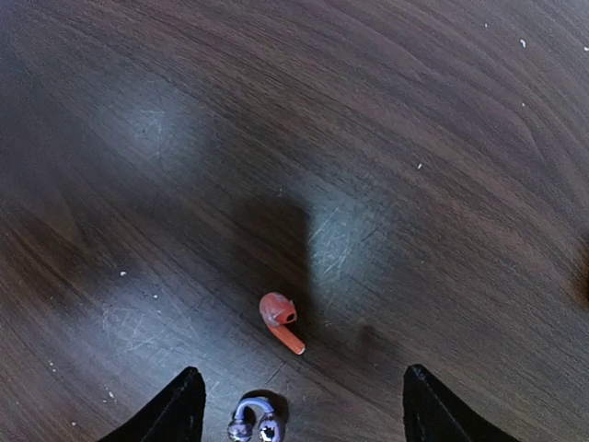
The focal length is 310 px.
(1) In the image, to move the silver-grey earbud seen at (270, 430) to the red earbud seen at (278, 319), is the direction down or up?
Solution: Up
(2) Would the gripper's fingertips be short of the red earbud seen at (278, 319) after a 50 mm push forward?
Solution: No
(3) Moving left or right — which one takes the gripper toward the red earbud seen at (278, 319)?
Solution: Left
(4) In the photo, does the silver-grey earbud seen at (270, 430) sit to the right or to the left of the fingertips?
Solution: Left
